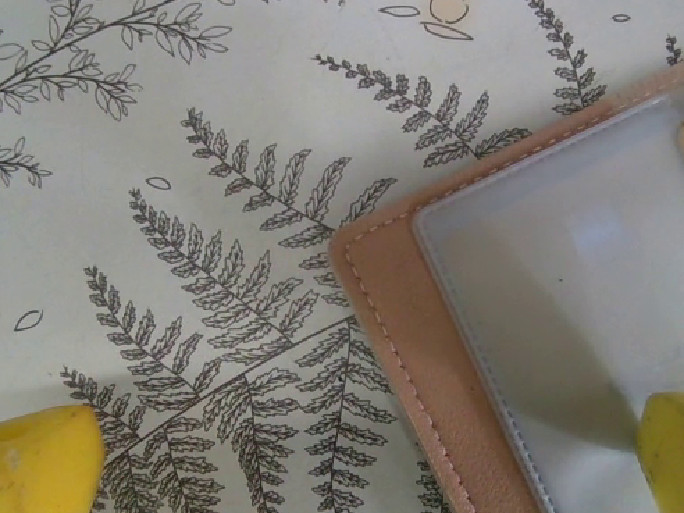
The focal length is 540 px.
Q1. Can the camera see the card holder right now?
A1. yes

Q2. How distant is the surface at 253,182 from the surface at 605,198? Measure in centimeters.
A2. Approximately 6.8 cm.

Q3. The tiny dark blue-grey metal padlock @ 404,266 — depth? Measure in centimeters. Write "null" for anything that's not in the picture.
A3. null

